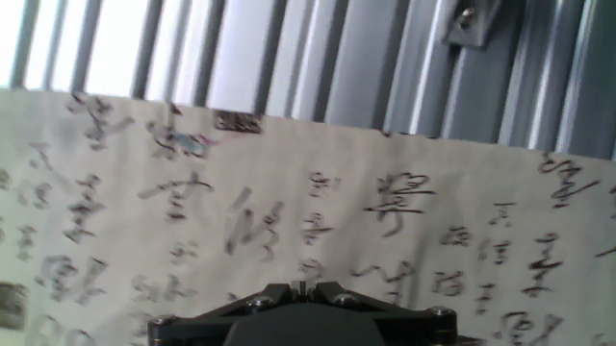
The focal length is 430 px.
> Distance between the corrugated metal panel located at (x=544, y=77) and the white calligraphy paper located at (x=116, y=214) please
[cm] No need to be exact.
30 cm
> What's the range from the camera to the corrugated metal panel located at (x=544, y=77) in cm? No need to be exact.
29 cm
